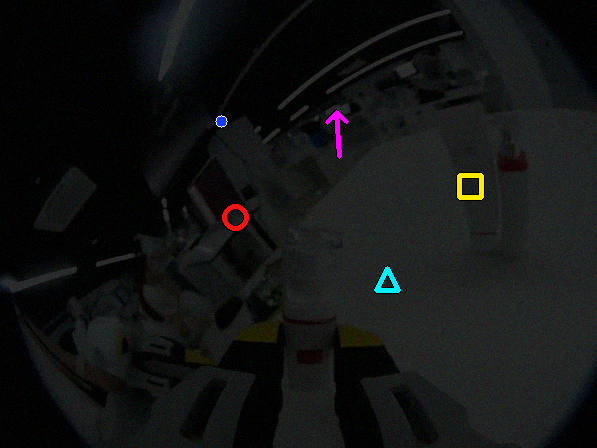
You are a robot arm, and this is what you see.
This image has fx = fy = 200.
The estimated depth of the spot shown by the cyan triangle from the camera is 27.2 cm.
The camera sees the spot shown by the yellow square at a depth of 15.4 cm.
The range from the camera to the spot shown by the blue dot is 378.7 cm.
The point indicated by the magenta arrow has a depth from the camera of 435.8 cm.
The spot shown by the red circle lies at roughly 68.6 cm from the camera.
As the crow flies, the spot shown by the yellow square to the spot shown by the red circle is 69.3 cm.
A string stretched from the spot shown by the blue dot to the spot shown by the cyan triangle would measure 499.1 cm.
